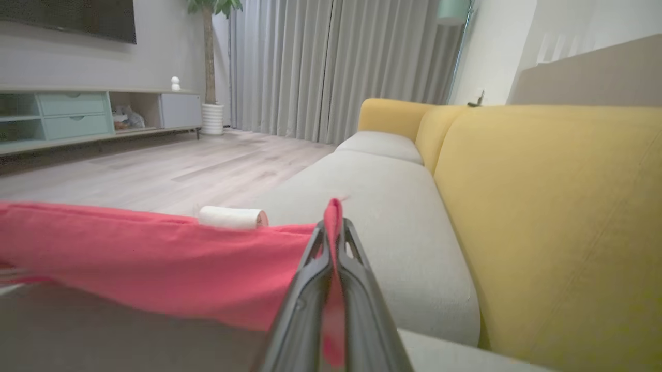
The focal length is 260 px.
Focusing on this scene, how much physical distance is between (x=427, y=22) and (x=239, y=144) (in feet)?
8.267

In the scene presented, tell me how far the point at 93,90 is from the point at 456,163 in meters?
2.318

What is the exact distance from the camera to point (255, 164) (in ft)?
7.139

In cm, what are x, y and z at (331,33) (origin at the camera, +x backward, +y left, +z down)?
(-308.6, 0.4, -211.8)

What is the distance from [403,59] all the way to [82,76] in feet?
10.125

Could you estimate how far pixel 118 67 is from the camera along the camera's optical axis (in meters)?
2.126

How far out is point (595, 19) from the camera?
1.097 meters

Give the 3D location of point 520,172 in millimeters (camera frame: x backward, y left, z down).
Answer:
(-491, -370, -66)

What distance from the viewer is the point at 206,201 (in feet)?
4.605

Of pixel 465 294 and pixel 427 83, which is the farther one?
pixel 427 83

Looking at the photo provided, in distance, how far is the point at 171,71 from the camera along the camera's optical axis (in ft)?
8.693

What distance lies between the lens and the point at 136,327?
0.819ft

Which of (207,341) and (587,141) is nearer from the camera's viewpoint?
(207,341)

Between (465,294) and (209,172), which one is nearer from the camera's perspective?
(465,294)

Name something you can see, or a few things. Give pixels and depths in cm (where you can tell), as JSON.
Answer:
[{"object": "low cabinet", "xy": [77, 114], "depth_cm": 164.2}, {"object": "garment", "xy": [154, 253]}]

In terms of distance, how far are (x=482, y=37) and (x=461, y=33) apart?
948mm

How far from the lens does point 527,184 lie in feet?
1.497

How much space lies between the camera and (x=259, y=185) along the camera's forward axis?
173.2 cm
